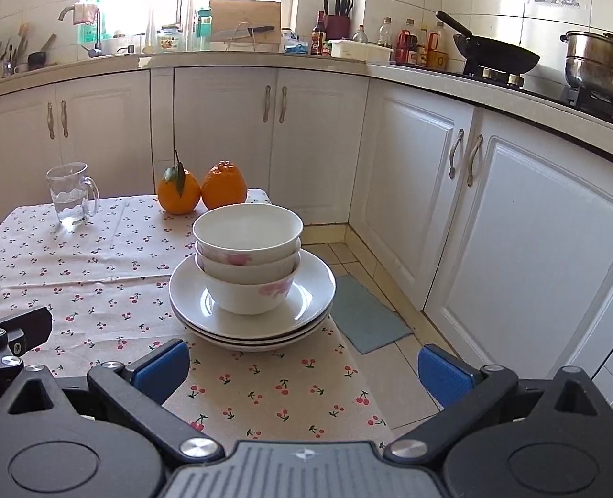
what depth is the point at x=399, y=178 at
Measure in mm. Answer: 1195 millimetres
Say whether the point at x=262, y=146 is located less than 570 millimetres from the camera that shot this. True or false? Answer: False
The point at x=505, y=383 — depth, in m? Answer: 0.076 metres
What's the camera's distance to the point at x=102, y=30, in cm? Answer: 122.3 centimetres
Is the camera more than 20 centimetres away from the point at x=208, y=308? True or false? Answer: True
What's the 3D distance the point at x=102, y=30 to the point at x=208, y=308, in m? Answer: 1.618 metres
